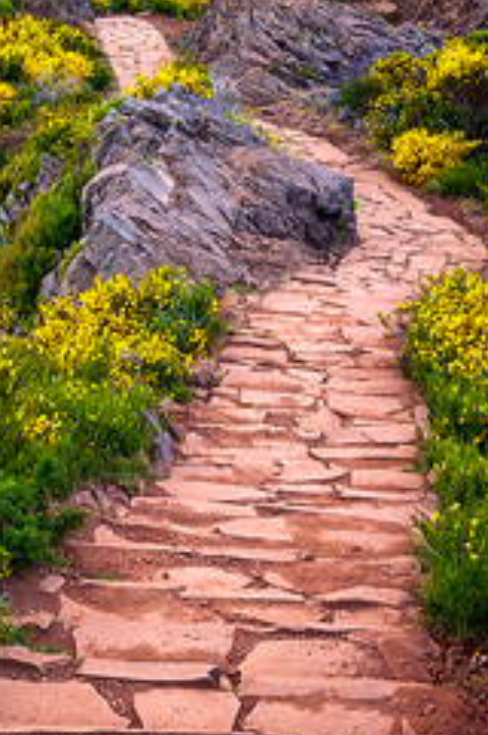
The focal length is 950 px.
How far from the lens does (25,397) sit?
20.4 feet

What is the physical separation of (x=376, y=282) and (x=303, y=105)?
10.1 meters

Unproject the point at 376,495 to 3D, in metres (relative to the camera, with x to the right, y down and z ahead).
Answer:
(0.83, 0.78, 6.58)

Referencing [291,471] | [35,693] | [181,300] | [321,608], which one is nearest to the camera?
[35,693]

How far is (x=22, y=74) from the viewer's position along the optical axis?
50.4 feet

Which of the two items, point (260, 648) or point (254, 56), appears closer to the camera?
point (260, 648)

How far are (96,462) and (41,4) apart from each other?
17249mm

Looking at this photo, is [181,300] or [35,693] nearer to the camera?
[35,693]

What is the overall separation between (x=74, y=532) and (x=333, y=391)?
3.20 metres

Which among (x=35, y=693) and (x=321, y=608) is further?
(x=321, y=608)

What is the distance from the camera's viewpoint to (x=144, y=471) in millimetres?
6560

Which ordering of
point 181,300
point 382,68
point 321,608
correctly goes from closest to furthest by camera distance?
1. point 321,608
2. point 181,300
3. point 382,68

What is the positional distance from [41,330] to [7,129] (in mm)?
7149

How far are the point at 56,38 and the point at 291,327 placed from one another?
34.7 ft

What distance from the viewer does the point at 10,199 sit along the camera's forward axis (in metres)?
12.0

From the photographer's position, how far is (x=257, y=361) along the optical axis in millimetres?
8891

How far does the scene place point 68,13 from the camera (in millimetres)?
21411

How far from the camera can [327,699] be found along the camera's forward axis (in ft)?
15.1

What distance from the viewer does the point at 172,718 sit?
436 centimetres

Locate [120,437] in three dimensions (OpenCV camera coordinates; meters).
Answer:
(-0.84, 0.45, 6.50)

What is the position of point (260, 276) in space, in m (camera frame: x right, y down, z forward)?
(0.19, -1.07, 11.03)

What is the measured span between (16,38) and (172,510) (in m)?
13.3

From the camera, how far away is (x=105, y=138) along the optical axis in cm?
1175
